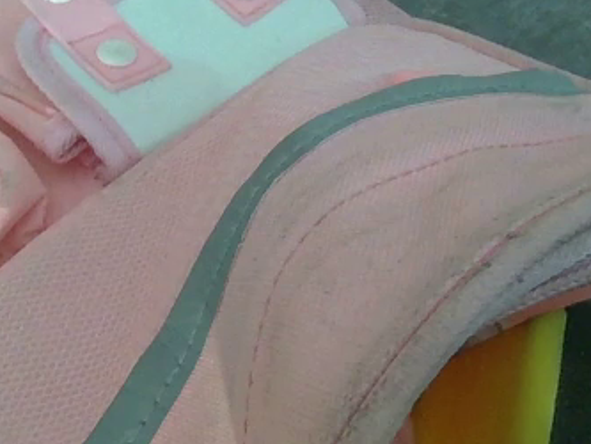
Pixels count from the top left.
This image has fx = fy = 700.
Q1. what is distance of the point at (x=275, y=4) to the camera
A1. roughly 25.7 centimeters

Q2. Please tell me the depth of the point at (x=430, y=285) as seen from the camera.
A2. roughly 8.6 centimeters

Q3. How much further away from here is the point at (x=457, y=18) than the point at (x=126, y=139)?
A3. roughly 26.6 centimeters

Q4. How much more depth does the point at (x=78, y=363) have than the point at (x=375, y=373)?
A4. roughly 8.6 centimeters

Q5. Compute the depth of the point at (x=181, y=222) in camera coordinates.
A5. roughly 18.7 centimeters

